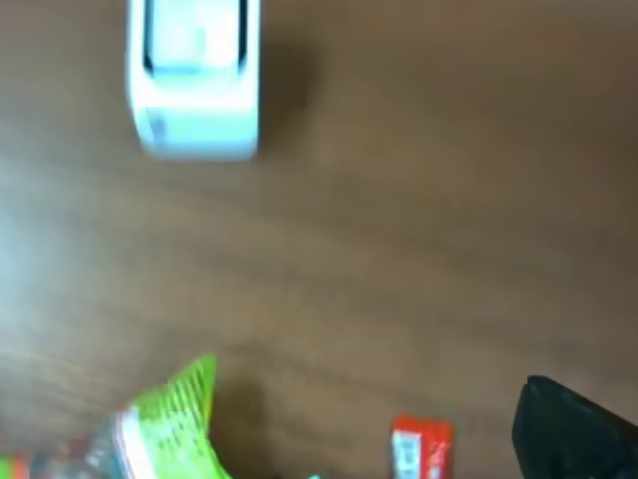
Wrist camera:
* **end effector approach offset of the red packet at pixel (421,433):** 7 inches.
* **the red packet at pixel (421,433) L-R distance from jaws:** Right: 4 inches.
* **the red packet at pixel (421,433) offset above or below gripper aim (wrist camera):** Down: 8 inches.
